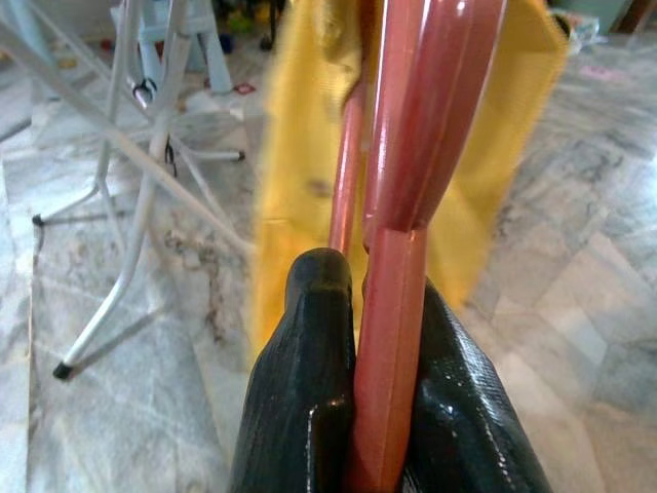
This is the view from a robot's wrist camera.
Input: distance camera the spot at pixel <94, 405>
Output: Roughly 30.6 in from the viewpoint.
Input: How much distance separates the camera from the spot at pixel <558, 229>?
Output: Estimated at 46.3 in.
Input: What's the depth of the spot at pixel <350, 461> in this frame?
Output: About 2.2 in from the camera.
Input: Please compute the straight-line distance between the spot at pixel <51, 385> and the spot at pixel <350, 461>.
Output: Best guess: 37.5 in.
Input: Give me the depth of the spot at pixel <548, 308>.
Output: 38.7 in from the camera.
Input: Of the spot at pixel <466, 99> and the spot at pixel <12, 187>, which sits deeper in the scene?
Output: The spot at pixel <12, 187> lies farther out.
